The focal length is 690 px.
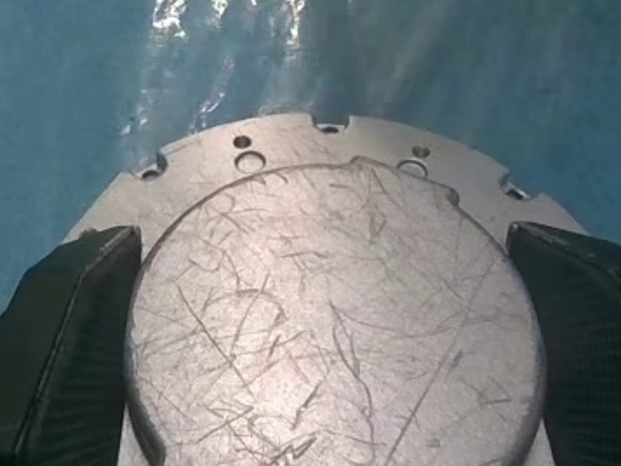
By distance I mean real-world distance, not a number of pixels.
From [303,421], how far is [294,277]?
0.02 meters

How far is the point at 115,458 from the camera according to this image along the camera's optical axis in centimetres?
8.3

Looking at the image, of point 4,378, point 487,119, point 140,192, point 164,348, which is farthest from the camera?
point 487,119

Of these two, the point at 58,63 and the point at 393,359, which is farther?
the point at 58,63

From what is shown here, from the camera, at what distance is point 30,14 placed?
21.0 centimetres

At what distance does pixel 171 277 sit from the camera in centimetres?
9.6

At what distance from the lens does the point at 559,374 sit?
93 mm

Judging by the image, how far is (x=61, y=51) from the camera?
0.20 m

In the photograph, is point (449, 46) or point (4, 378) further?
point (449, 46)

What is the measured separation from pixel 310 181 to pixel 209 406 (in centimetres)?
4.0

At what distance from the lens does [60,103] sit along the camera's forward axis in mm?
184

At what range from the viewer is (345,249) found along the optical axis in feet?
0.33

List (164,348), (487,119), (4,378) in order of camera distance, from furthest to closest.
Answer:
(487,119), (164,348), (4,378)

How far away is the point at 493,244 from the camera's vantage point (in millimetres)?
104

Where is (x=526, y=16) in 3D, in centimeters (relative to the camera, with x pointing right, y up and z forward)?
(6.8, 6.9, 21.7)

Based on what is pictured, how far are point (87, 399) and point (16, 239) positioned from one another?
92mm

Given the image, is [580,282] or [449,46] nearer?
[580,282]

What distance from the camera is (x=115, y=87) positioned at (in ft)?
0.62

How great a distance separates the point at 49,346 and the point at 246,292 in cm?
3.1

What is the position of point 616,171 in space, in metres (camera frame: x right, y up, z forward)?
(0.076, 0.016, 0.176)

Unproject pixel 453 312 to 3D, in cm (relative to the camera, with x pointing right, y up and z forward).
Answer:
(1.9, -1.1, 9.6)

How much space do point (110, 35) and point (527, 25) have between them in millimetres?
130

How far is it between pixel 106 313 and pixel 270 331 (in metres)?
0.02
